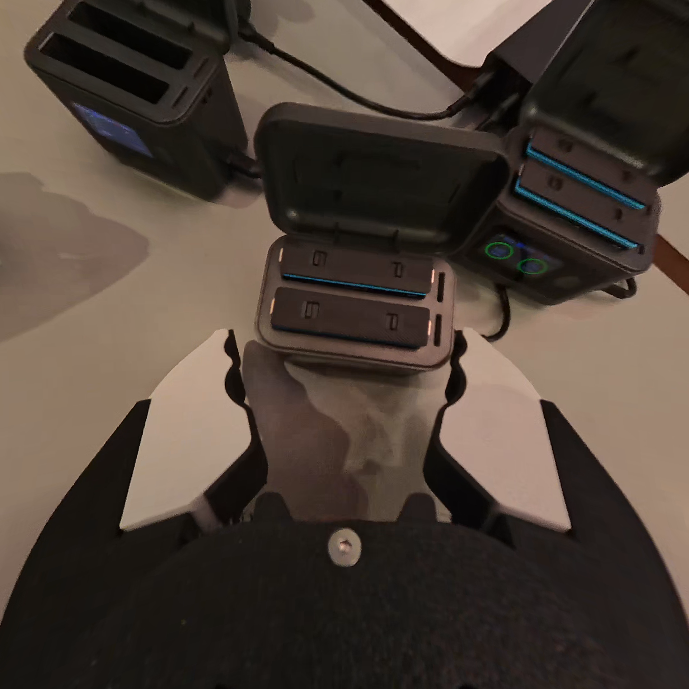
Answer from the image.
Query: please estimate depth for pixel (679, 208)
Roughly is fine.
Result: 185 mm
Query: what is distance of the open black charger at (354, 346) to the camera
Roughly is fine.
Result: 109 mm
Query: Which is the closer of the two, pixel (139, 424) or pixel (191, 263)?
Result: Pixel (139, 424)
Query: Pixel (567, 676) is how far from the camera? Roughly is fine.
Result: 37 mm
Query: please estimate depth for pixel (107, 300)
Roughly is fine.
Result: 155 mm
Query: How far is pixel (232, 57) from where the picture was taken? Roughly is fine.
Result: 185 mm
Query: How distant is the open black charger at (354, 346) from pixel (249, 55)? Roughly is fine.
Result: 213 mm
